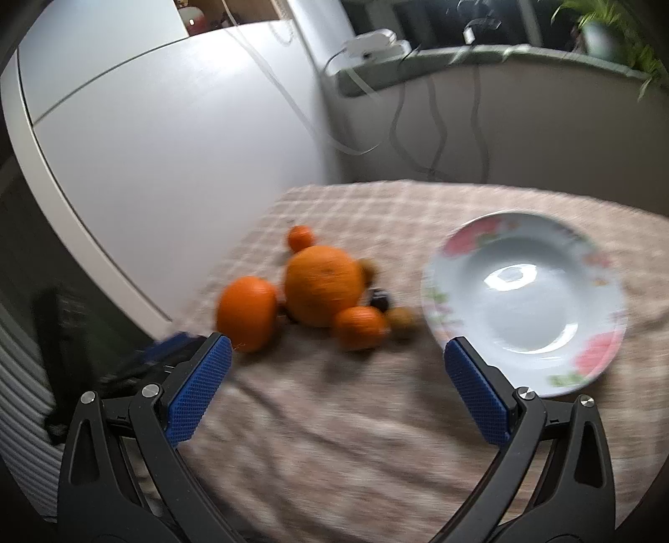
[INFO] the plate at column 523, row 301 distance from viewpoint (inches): 6.7
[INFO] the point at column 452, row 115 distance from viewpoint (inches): 17.9
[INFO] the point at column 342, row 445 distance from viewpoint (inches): 5.8
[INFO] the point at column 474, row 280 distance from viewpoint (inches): 7.8
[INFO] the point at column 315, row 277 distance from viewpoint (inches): 8.3
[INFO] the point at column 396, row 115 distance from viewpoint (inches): 20.5
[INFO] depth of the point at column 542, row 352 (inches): 5.3
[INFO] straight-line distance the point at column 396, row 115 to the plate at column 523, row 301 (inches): 20.3
